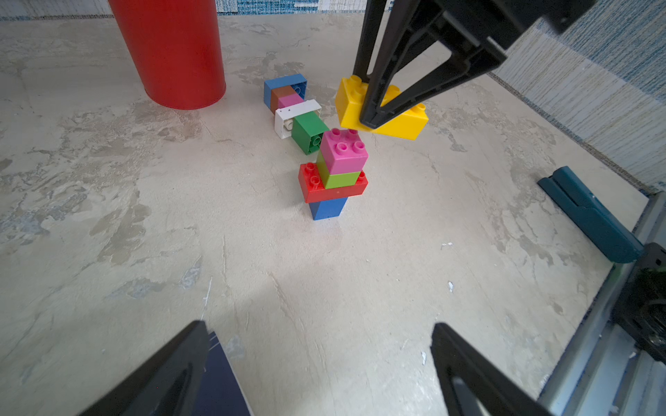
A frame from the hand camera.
Prompt: I'm the arm. In my wrist camera, how far is the yellow oblong lego brick at 406,126 above or below where I'm pointing (inches)? No need to be exact. Return JSON. Count up as positive.
Response: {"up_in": 2}

Prompt: Teleop check — nudging the hand 3 inches forward, would it still be short of the pink brick at 343,148? Return JSON.
Response: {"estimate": true}

Prompt: Do we move right or left to line up with the green brick at 308,129? Return JSON.
Response: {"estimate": "left"}

Prompt: Does the yellow oblong lego brick at 406,126 sit on the left-hand side of the gripper in this picture? Return JSON.
Response: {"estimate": false}

Prompt: how much further does the gripper need to advance to be level with the yellow oblong lego brick at 406,126
(Unit: inches) No need to be exact. Return JSON.
Response: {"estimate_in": 4}

